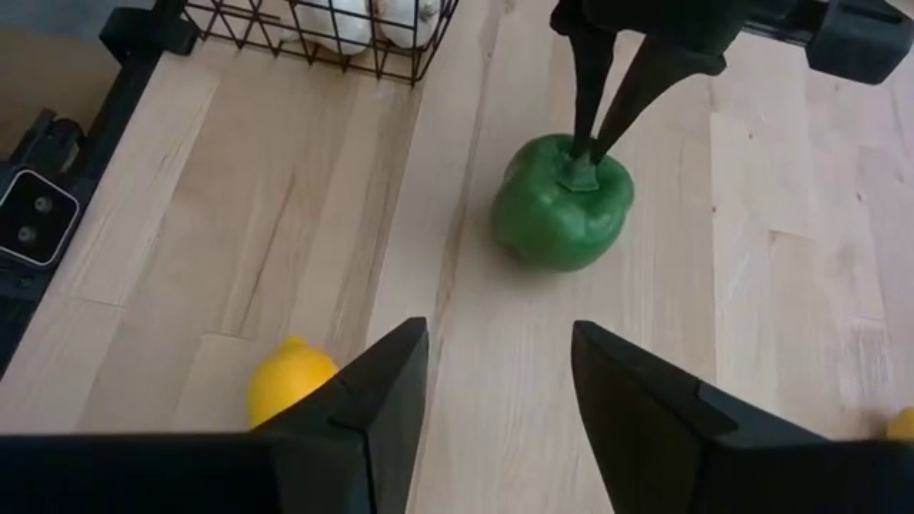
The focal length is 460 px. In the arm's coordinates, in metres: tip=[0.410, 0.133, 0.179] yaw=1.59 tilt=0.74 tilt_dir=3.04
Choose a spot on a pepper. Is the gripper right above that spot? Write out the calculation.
Pepper: at (561, 214)
Where the gripper would land: (445, 399)
Gap right in the picture ≈ 0.056 m
Gap up in the picture ≈ 0.090 m
Picture right, in the arm's axes = (cos(yaw), sin(yaw)) = (cos(1.59), sin(1.59)) = (-0.019, 1.000)
Picture up, in the arm's axes = (-sin(yaw), cos(yaw)) = (-1.000, -0.019)
Move = gap right * picture right + gap up * picture up = 0.056 * (-0.019, 1.000) + 0.090 * (-1.000, -0.019) = (-0.091, 0.054) m
New position = tip + move = (0.410, 0.133) + (-0.091, 0.054) = (0.319, 0.187) m
Distance to move = sqrt((-0.091)^2 + 0.054^2) = 0.106 m
Lined up (within 0.02 m)? 0.106 >= 0.02, so no
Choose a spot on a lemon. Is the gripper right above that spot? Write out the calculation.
Lemon: at (290, 383)
Where the gripper would land: (445, 399)
Gap right in the picture ≈ -0.079 m
Gap up in the picture ≈ 0.003 m
Picture right, in the arm's axes = (cos(yaw), sin(yaw)) = (cos(1.59), sin(1.59)) = (-0.019, 1.000)
Picture up, in the arm's axes = (-sin(yaw), cos(yaw)) = (-1.000, -0.019)
Move = gap right * picture right + gap up * picture up = -0.079 * (-0.019, 1.000) + 0.003 * (-1.000, -0.019) = (-0.001, -0.079) m
New position = tip + move = (0.410, 0.133) + (-0.001, -0.079) = (0.409, 0.054) m
Distance to move = sqrt((-0.001)^2 + (-0.079)^2) = 0.079 m
Lined up (within 0.02 m)? 0.079 >= 0.02, so no
